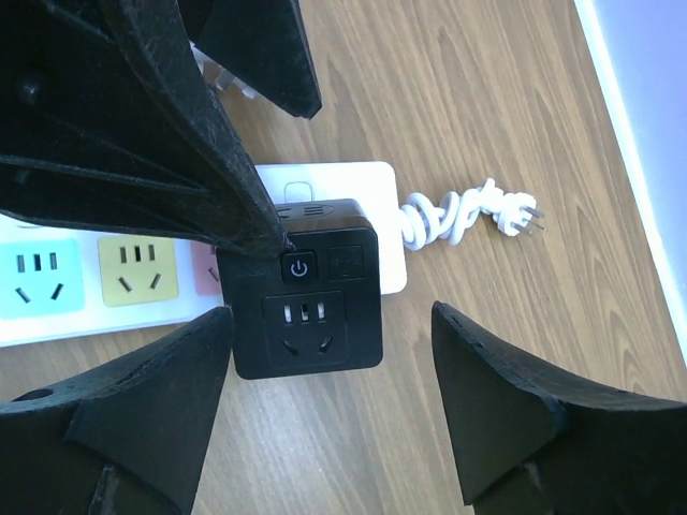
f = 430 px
[request] If the gripper swept sideways toward the long white power strip, which of its sides, left or right, would the gripper reach first, as seen from the camera?
[reply] right
[request] If the black cube-shaped plug adapter were pushed straight toward the long white power strip, which way would it move from the camera's view, left or right?
[reply] left
